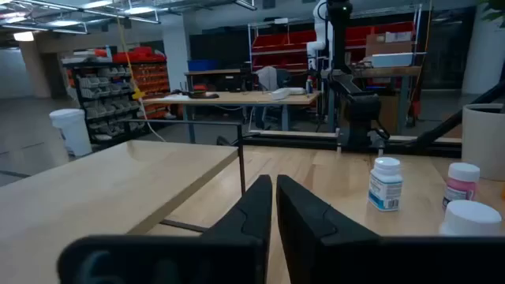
Q: Whats the length of the white bottle at (387, 180)
Measure in centimetres.
A: 8.9 cm
Q: Give the depth of the white bottle at (387, 180) relative to the camera. Measure in centimetres.
A: 42.1 cm
Q: Which sits further from the lens, the white pot at (483, 147) or the white cap at (463, 172)?
A: the white pot
